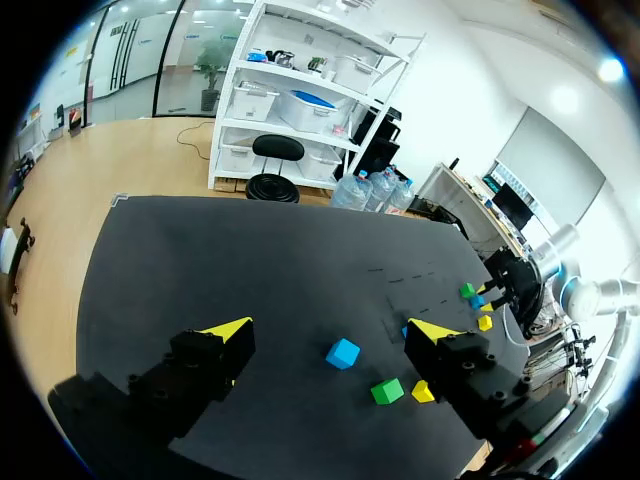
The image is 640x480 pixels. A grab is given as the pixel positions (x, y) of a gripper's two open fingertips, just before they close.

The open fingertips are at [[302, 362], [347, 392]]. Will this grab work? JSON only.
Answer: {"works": false, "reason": "misses"}

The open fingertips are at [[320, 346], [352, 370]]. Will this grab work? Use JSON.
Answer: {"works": true}

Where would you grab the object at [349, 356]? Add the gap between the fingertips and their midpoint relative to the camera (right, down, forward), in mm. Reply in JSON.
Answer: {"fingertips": [[323, 345], [354, 365]], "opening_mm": 54, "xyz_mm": [13, 155, 264]}

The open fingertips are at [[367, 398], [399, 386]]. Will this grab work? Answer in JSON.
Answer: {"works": true}

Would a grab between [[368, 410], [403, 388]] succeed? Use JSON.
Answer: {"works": true}

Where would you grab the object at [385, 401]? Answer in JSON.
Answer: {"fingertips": [[376, 376], [392, 406]]}

